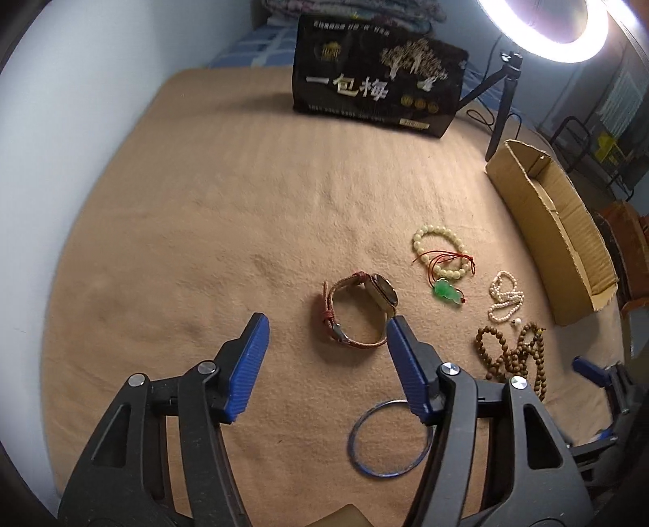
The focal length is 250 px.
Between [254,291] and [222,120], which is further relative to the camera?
[222,120]

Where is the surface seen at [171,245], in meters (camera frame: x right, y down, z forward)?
(-0.144, -0.010, 0.204)

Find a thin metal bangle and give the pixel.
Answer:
(390, 439)

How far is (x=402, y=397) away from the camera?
0.17m

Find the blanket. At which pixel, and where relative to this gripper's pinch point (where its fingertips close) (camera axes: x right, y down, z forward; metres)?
[203, 227], offset (-0.115, -0.062, 0.086)

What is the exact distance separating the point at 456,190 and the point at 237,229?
26.0 cm

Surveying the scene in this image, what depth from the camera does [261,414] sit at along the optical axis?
0.15m

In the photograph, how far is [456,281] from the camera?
0.22m

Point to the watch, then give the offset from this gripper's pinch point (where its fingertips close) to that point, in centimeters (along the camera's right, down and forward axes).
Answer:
[359,310], offset (2.8, 1.0, 6.8)

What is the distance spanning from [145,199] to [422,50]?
0.39m

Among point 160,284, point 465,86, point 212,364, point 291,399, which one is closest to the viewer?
point 212,364

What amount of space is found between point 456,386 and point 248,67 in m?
0.58

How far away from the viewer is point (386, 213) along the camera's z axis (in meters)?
0.25

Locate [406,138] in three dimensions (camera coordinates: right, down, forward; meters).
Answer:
(0.116, -0.168, 0.316)

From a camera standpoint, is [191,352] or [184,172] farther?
[184,172]

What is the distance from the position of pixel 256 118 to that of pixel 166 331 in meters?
0.29

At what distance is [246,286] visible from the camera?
0.646ft

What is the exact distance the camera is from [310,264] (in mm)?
211

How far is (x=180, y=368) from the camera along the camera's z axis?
6.28 inches

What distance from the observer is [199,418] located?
0.05m
